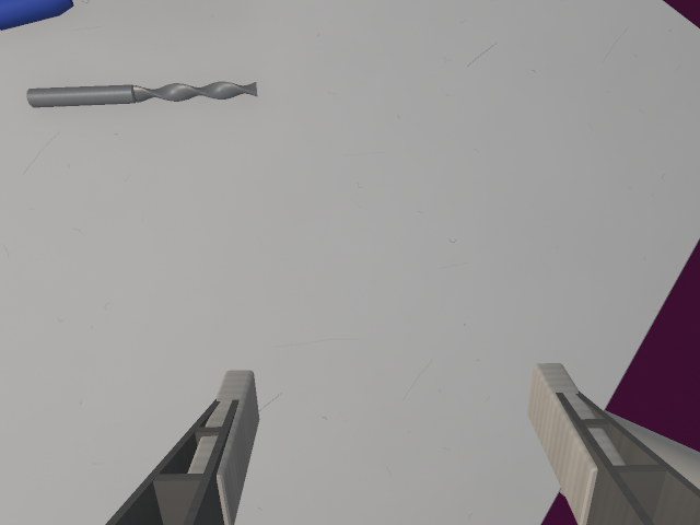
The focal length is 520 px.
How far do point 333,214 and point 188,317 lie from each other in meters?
0.08

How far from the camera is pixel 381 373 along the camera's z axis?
255mm

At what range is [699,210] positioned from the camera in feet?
0.92

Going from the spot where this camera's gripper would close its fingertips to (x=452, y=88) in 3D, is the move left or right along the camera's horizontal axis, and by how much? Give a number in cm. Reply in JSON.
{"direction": "right", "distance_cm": 3.7}

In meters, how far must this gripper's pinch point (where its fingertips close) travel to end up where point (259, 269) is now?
0.10

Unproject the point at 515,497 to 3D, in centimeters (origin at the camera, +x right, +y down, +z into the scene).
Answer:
(8.4, 11.9, 26.5)

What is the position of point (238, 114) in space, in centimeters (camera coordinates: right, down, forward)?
(-5.2, -7.0, 24.6)

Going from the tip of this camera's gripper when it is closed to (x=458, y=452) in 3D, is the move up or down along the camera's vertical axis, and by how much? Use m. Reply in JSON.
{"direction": "down", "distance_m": 0.053}

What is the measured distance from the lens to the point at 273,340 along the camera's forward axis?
24.8 cm

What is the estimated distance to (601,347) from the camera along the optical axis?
272 millimetres

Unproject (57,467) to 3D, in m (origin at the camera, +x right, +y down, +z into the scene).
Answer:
(-0.131, 0.092, 0.234)

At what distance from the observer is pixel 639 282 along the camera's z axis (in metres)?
0.28

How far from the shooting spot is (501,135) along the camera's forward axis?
0.868 ft

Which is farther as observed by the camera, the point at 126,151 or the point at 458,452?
the point at 458,452

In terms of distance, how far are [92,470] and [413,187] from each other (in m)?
0.20

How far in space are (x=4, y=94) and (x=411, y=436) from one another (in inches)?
9.61

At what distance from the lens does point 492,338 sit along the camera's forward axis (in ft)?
0.86

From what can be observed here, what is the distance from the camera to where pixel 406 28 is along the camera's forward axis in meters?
0.26

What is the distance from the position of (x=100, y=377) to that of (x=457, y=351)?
16.9 cm

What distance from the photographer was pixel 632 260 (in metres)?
0.28

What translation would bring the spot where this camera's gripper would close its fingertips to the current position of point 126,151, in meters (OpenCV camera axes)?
(-0.116, -0.092, 0.071)

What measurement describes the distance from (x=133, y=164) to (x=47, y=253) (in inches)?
2.15

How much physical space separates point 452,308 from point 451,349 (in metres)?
0.02
